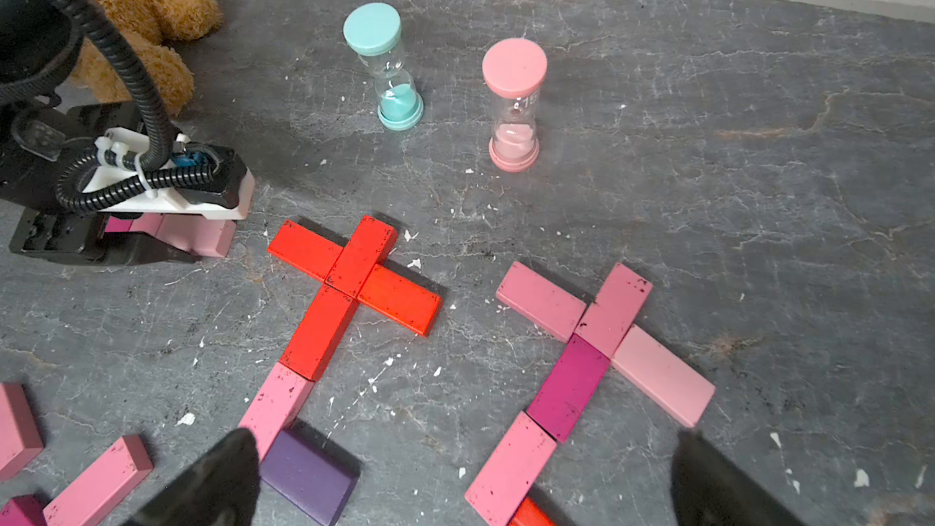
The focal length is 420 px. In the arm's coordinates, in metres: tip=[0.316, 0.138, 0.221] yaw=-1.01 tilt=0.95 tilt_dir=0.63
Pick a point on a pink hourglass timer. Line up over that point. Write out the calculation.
Pink hourglass timer: pixel (514, 59)
Going straight down, the gripper lands at: (499, 447)
Offset right in the image ≈ 0.017 m
Offset up in the image ≈ 0.219 m
Image right, in the arm's axes = (cos(yaw), sin(yaw)) = (cos(-1.01), sin(-1.01)) = (0.532, -0.847)
Image up, in the arm's axes = (-sin(yaw), cos(yaw)) = (0.847, 0.532)
Move = offset right × image right + offset up × image up = 0.017 × (0.532, -0.847) + 0.219 × (0.847, 0.532) = (0.195, 0.102) m
Goal = tip + move = (0.316, 0.138) + (0.195, 0.102) = (0.511, 0.240) m
Distance to move = √(0.195² + 0.102²) = 0.220 m
Lined up to begin with (within 0.02 m)? 0.220 ≥ 0.02, so no
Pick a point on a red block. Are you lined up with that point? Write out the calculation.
Red block: pixel (316, 339)
Going straight down, the gripper lands at: (499, 447)
Offset right in the image ≈ -0.134 m
Offset up in the image ≈ 0.064 m
Image right, in the arm's axes = (cos(yaw), sin(yaw)) = (cos(-1.01), sin(-1.01)) = (0.532, -0.847)
Image up, in the arm's axes = (-sin(yaw), cos(yaw)) = (0.847, 0.532)
Move = offset right × image right + offset up × image up = -0.134 × (0.532, -0.847) + 0.064 × (0.847, 0.532) = (-0.017, 0.148) m
Goal = tip + move = (0.316, 0.138) + (-0.017, 0.148) = (0.299, 0.286) m
Distance to move = √((-0.017)² + 0.148²) = 0.149 m
Lined up (within 0.02 m)? 0.149 ≥ 0.02, so no
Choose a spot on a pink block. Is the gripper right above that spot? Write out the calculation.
Pink block: pixel (105, 484)
Going straight down, the gripper lands at: (499, 447)
Offset right in the image ≈ -0.269 m
Offset up in the image ≈ -0.024 m
Image right, in the arm's axes = (cos(yaw), sin(yaw)) = (cos(-1.01), sin(-1.01)) = (0.532, -0.847)
Image up, in the arm's axes = (-sin(yaw), cos(yaw)) = (0.847, 0.532)
Move = offset right × image right + offset up × image up = -0.269 × (0.532, -0.847) + (-0.024) × (0.847, 0.532) = (-0.163, 0.215) m
Goal = tip + move = (0.316, 0.138) + (-0.163, 0.215) = (0.153, 0.353) m
Distance to move = √((-0.163)² + 0.215²) = 0.270 m
Lined up (within 0.02 m)? 0.270 ≥ 0.02, so no
